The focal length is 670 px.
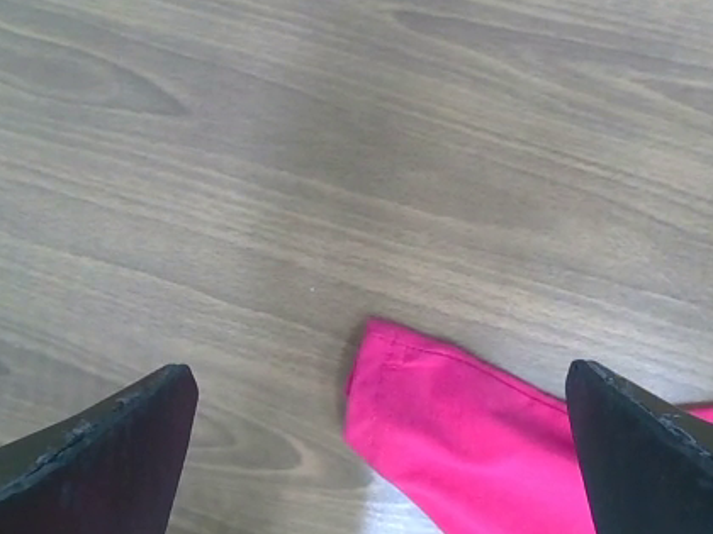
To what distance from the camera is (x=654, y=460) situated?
0.324ft

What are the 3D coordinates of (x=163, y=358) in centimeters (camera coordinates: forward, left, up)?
(32.3, 9.3, -4.4)

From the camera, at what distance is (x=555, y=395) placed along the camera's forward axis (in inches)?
11.92

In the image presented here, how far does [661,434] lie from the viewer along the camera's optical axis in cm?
9.7

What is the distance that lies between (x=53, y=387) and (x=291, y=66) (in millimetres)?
194

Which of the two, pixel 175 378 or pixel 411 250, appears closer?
pixel 175 378

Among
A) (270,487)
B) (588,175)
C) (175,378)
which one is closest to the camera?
(175,378)

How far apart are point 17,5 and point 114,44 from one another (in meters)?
0.05

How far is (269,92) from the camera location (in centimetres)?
31.0

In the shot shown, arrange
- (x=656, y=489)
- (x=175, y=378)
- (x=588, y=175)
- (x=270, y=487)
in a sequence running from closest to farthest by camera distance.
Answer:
(x=656, y=489)
(x=175, y=378)
(x=588, y=175)
(x=270, y=487)

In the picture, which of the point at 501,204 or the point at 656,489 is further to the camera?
the point at 501,204

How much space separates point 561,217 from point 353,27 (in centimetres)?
12.7

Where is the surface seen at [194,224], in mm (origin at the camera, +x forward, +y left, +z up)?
(318, 76, 20)

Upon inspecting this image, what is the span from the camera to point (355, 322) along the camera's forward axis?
0.31 meters

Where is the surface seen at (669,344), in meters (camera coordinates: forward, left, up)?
(0.295, -0.143, -0.035)

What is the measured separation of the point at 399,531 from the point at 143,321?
0.525 feet

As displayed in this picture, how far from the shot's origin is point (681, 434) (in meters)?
0.10

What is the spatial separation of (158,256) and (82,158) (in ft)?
0.19

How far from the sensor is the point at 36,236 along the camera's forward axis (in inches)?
12.88

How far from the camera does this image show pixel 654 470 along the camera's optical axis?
0.10 meters

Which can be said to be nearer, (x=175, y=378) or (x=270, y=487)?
(x=175, y=378)

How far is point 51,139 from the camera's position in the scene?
0.32 m

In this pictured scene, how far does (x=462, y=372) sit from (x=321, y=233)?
0.09 m
